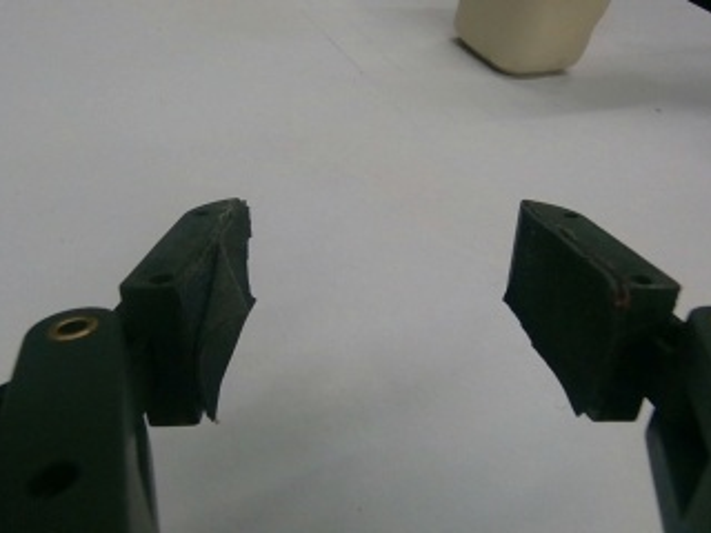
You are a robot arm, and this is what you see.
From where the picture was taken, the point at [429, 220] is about 21.8 cm away.
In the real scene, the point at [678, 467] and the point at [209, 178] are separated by 19.3 cm, point to point.
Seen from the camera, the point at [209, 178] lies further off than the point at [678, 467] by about 14.3 cm.
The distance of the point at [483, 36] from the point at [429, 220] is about 19.5 cm.
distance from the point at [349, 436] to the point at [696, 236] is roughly 21.6 cm
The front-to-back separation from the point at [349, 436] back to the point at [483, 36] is 19.7 cm.
